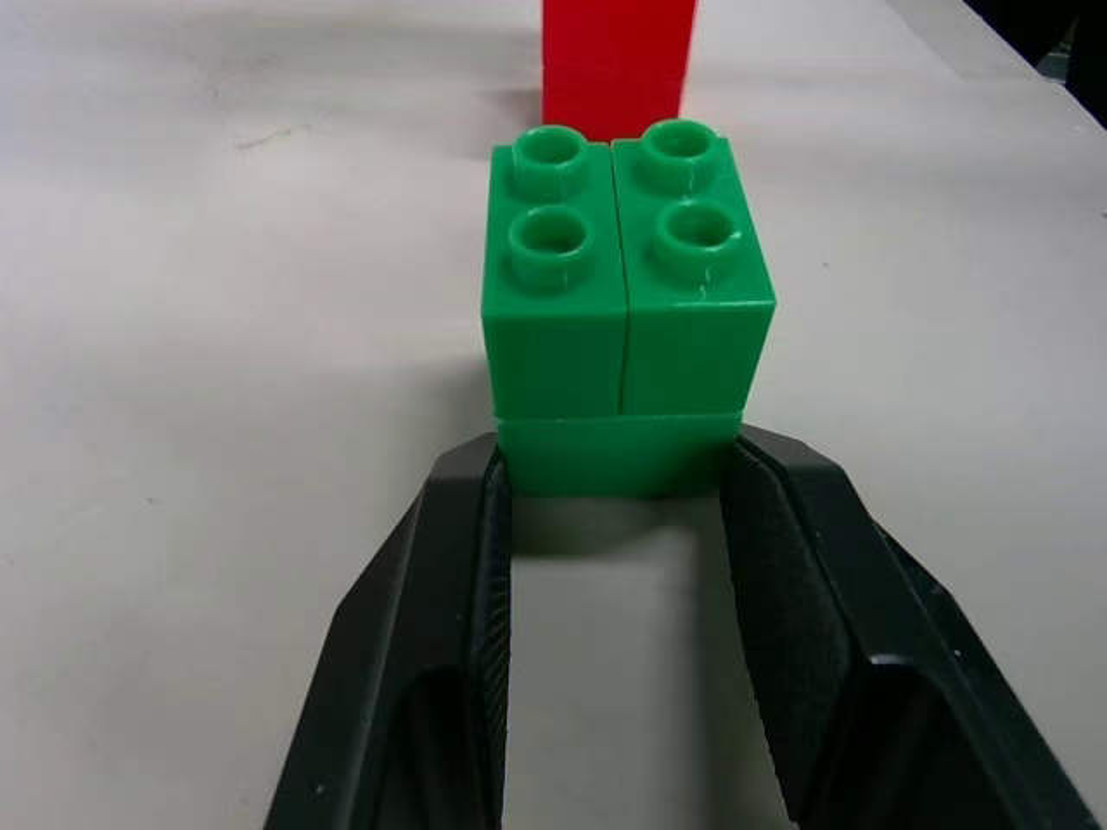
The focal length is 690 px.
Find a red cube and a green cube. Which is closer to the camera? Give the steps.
Red cube: at (616, 61), depth ≈ 13.5 cm
Green cube: at (627, 294), depth ≈ 7.7 cm
Depths: 7.7 < 13.5
Answer: green cube
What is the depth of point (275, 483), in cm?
9.6
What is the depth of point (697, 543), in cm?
8.8
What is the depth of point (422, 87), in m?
0.165
